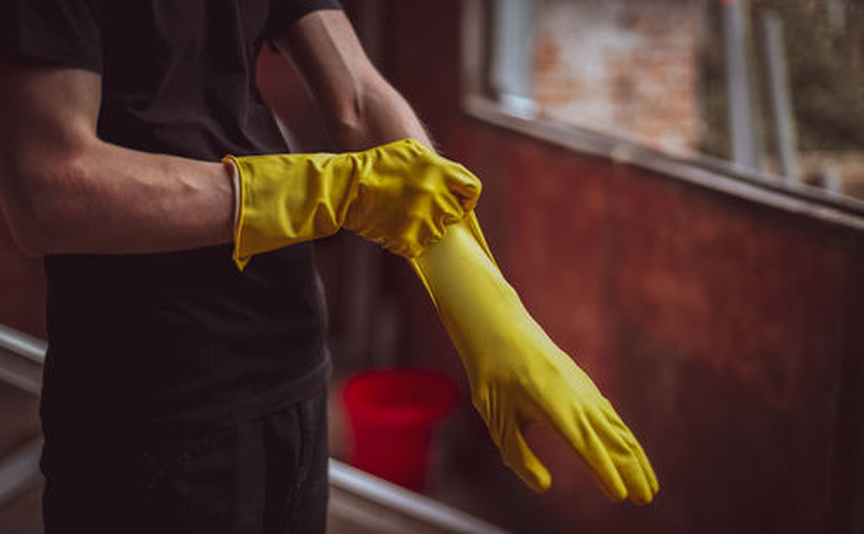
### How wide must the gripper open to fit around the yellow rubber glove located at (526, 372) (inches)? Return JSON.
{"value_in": 3.7}

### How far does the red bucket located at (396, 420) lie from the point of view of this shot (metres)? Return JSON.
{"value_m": 2.577}

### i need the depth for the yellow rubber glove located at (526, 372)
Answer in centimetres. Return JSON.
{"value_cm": 119.5}

